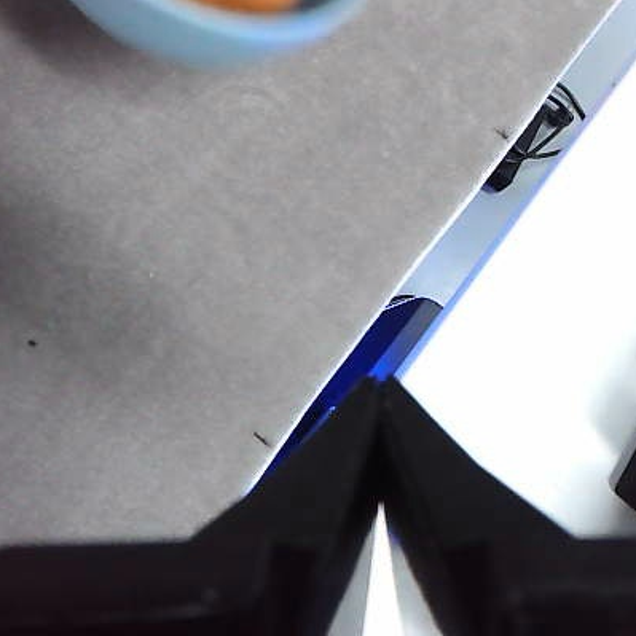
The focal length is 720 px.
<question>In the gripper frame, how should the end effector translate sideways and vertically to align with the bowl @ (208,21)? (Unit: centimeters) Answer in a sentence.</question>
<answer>Aligning the claw with the bowl @ (208,21) in gripper coordinates takes 6 centimeters to the left and 6 centimeters up.</answer>
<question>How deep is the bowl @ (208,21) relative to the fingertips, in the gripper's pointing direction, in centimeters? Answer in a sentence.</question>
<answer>Counting only the direction the gripper points, the bowl @ (208,21) is ahead of the jaw tips by 15 centimeters.</answer>
